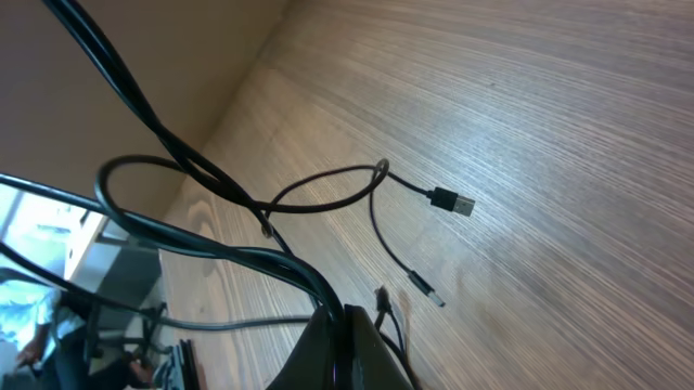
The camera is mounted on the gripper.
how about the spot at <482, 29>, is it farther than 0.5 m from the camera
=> no
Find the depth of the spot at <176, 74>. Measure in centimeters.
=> Approximately 72.8 cm.
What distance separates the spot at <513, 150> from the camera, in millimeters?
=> The spot at <513, 150> sits about 319 mm away.
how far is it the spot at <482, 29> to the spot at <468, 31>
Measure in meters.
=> approx 0.015 m
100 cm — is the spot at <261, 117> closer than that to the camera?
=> yes
